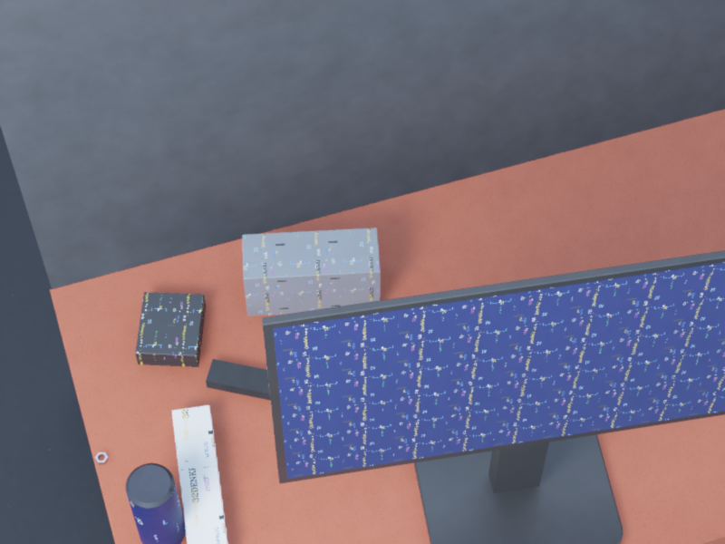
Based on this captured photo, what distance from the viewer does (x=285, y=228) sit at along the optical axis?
2.059 meters

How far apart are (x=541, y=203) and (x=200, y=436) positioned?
55.1cm

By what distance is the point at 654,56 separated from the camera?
2552mm

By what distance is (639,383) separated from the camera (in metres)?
1.651

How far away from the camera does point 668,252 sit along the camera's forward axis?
2039mm

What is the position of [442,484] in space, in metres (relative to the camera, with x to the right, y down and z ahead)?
(0.093, 0.246, 1.857)

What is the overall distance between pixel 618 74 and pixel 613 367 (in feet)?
3.438

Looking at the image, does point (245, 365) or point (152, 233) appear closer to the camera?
point (245, 365)

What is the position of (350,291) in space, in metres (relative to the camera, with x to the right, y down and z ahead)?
(-0.015, 0.024, 1.954)

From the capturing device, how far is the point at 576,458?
1.874 m

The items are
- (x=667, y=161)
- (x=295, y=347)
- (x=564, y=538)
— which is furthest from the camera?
(x=667, y=161)

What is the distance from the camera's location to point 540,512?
1.838 m

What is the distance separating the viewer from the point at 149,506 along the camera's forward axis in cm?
171.1

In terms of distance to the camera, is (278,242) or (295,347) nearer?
(295,347)

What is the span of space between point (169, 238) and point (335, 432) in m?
0.980

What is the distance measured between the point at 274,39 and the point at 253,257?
425 mm

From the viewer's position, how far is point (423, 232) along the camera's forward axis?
2055mm

